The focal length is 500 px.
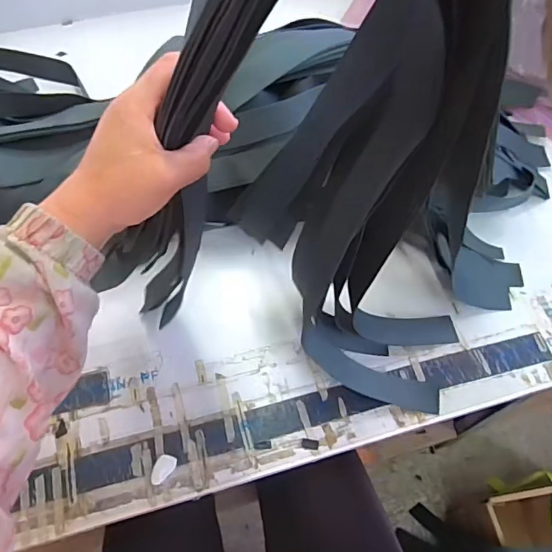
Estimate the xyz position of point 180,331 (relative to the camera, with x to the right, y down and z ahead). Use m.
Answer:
(-0.121, 0.071, 0.633)

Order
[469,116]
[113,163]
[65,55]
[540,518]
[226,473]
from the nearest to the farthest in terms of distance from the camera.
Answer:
[469,116] < [113,163] < [226,473] < [65,55] < [540,518]

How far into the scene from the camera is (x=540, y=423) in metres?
1.283

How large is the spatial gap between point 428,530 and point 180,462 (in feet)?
2.811

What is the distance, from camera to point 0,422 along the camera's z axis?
277mm

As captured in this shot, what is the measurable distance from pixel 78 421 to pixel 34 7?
2.508 ft

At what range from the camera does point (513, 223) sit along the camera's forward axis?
0.706 metres

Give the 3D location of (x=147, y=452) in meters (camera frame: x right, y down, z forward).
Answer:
(-0.145, 0.200, 0.564)

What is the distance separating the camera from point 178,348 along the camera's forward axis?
0.625m

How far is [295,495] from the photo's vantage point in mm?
599

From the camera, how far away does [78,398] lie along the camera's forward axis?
0.591m

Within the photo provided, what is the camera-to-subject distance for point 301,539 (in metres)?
0.583

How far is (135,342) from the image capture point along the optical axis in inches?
24.73

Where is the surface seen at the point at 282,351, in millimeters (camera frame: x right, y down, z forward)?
(8, 95, 627)

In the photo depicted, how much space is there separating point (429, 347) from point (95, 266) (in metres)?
0.449

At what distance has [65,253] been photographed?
29.9cm

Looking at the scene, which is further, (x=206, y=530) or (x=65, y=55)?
(x=65, y=55)

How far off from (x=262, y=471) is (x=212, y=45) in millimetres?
458

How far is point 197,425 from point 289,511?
15.4cm

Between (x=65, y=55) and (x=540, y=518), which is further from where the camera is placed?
(x=540, y=518)

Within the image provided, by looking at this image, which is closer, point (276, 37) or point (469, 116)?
point (469, 116)

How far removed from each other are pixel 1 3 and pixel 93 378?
0.732 m

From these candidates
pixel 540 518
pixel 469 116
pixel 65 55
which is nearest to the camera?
pixel 469 116
